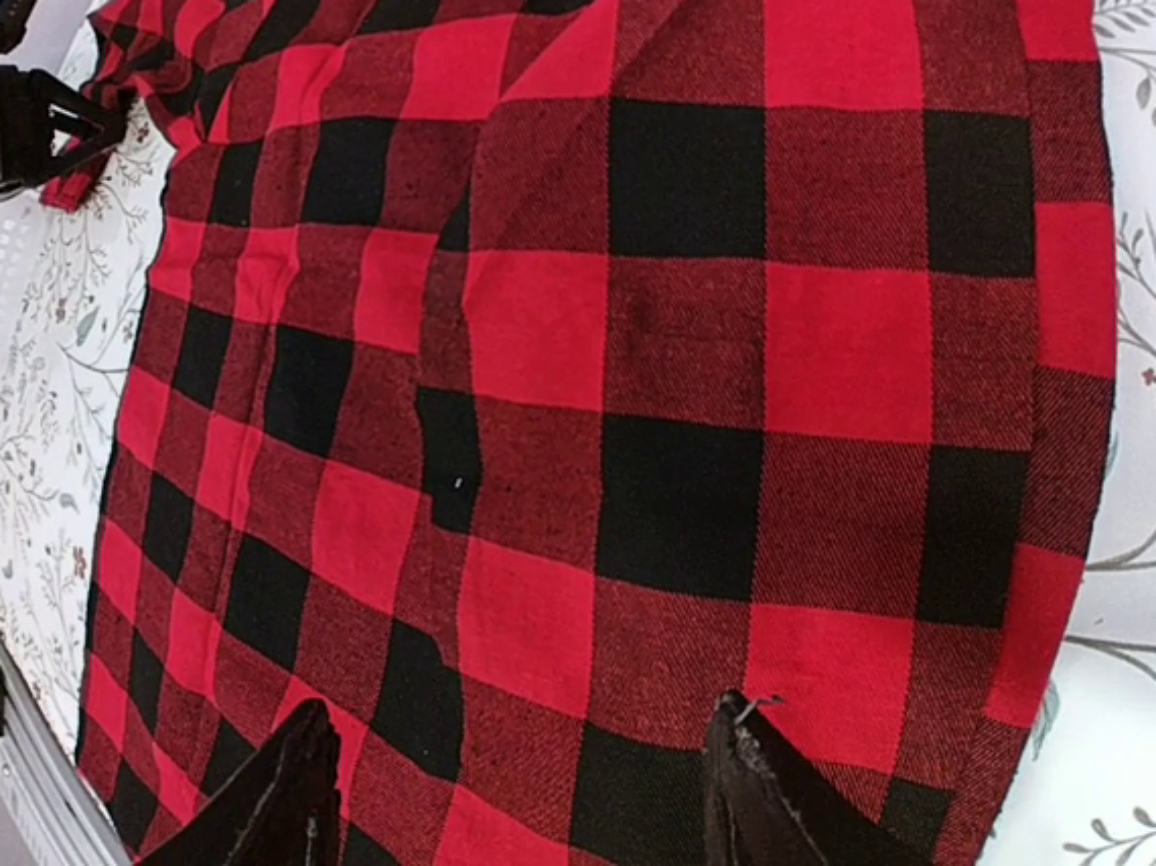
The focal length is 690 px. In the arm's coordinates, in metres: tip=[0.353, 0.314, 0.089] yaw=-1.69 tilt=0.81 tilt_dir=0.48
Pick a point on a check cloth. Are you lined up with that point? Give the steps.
Check cloth: at (625, 343)
Going straight down, the gripper lands at: (659, 653)
Error right in the image ≈ -0.004 m
Error up in the image ≈ 0.071 m
Image right, in the arm's axes = (cos(yaw), sin(yaw)) = (cos(-1.69), sin(-1.69)) = (-0.119, -0.993)
Image up, in the arm's axes = (-sin(yaw), cos(yaw)) = (0.993, -0.119)
Move = error right × image right + error up × image up = -0.004 × (-0.119, -0.993) + 0.071 × (0.993, -0.119) = (0.071, -0.004) m
Goal = tip + move = (0.353, 0.314) + (0.071, -0.004) = (0.424, 0.310) m
Distance to move = √(0.071² + (-0.004)²) = 0.071 m
Lined up (within 0.02 m)? 0.071 ≥ 0.02, so no
